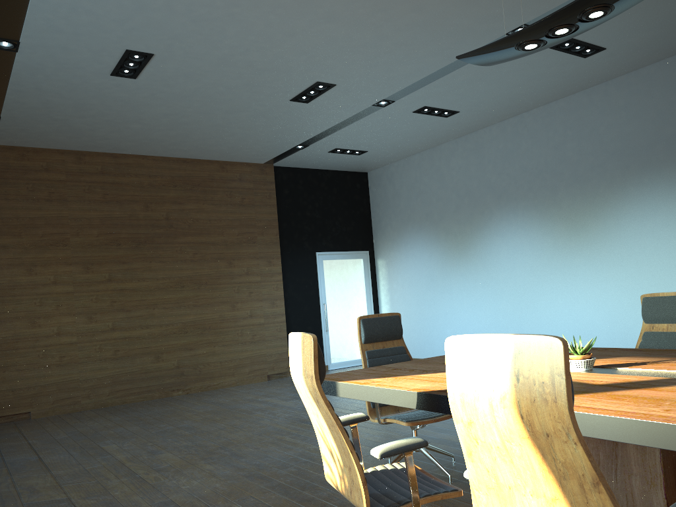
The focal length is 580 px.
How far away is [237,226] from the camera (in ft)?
32.0

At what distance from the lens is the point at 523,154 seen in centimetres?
842

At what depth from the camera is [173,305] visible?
9039 millimetres

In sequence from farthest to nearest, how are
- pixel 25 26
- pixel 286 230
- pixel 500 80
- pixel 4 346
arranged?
pixel 286 230 → pixel 4 346 → pixel 500 80 → pixel 25 26

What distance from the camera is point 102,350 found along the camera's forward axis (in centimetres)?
842

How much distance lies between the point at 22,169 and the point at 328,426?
7.35m

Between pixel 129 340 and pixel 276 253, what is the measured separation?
284cm

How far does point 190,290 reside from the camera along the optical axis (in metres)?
9.21

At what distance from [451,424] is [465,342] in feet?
13.5

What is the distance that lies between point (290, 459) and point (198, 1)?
3743 millimetres

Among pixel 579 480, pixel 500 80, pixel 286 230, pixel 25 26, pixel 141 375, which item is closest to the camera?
pixel 579 480

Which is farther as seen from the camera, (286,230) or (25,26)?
(286,230)

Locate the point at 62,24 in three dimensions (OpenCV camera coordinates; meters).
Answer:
(-2.28, -2.12, 4.84)

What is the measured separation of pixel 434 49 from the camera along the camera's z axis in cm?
596

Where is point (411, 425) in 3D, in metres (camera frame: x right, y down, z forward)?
(0.48, 0.94, 3.79)

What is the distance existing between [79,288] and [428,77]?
5536 millimetres

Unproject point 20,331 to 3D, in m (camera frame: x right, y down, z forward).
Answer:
(-4.26, 0.68, 7.86)

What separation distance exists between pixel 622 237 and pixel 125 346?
6.96 meters

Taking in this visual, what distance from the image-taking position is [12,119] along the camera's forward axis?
695 cm

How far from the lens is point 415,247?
10439 millimetres

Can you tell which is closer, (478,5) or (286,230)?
(478,5)

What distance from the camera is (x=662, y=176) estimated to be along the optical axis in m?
6.83

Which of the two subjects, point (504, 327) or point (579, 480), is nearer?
point (579, 480)
